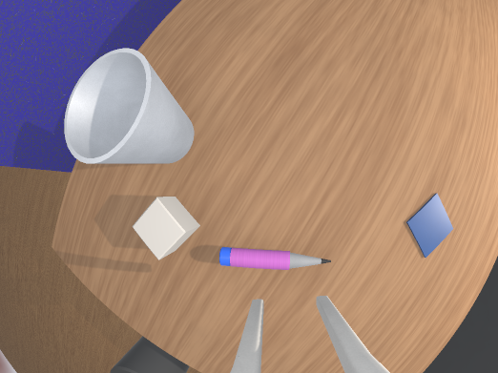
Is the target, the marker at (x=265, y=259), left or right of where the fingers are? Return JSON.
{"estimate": "left"}

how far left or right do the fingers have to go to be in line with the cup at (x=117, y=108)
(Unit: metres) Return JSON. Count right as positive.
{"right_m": -0.130}

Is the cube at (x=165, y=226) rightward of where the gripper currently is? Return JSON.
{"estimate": false}

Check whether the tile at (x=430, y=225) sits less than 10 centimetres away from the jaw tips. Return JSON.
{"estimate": false}

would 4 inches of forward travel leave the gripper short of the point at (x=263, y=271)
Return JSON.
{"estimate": false}

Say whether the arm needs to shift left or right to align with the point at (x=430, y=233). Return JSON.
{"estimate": "right"}

